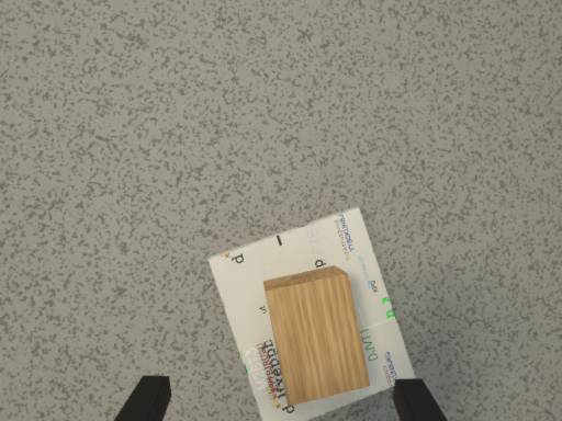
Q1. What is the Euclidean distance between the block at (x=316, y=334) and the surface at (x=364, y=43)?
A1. I'd say 21.9 centimetres.

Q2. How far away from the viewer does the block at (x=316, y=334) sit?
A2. Looks like 20.1 centimetres.

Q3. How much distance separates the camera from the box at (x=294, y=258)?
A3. The camera is 23.4 centimetres from the box at (x=294, y=258).

